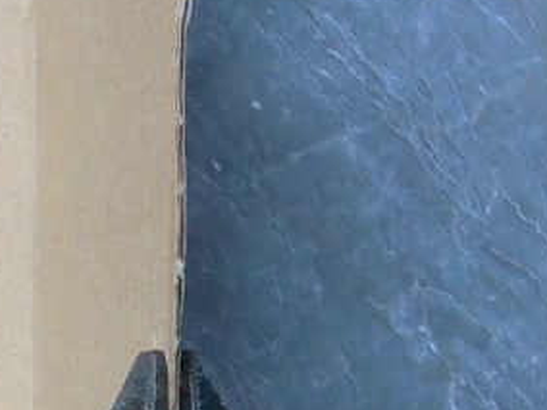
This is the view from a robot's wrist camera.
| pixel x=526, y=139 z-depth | 29.1 centimetres |
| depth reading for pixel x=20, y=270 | 23.7 centimetres |
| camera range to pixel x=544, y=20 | 29.6 centimetres |
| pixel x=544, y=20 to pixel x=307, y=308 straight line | 13.7 centimetres |
